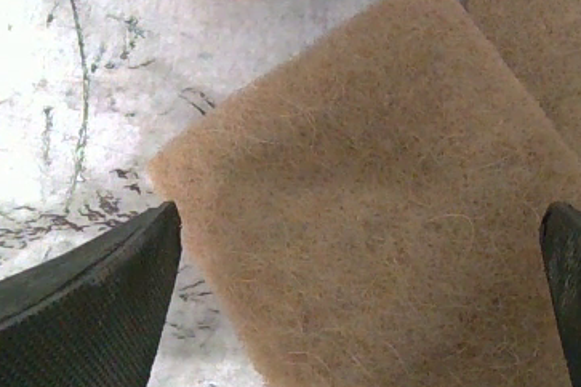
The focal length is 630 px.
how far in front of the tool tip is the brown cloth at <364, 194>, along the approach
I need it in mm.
16 millimetres.
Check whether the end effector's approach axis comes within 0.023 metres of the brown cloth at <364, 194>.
Yes.
